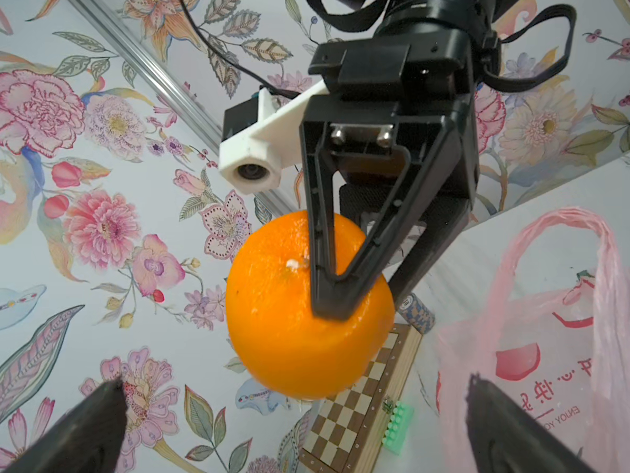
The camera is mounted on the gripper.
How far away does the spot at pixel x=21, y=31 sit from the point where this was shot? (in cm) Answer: Depth: 56.7 cm.
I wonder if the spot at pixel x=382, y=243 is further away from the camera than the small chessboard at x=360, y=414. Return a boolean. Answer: false
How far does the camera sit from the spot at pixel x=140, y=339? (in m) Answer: Estimated at 0.549 m.
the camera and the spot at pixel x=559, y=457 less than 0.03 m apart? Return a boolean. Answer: false
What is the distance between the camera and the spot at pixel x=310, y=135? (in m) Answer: About 0.149 m.
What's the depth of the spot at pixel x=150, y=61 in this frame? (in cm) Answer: I'd estimate 71.7 cm.
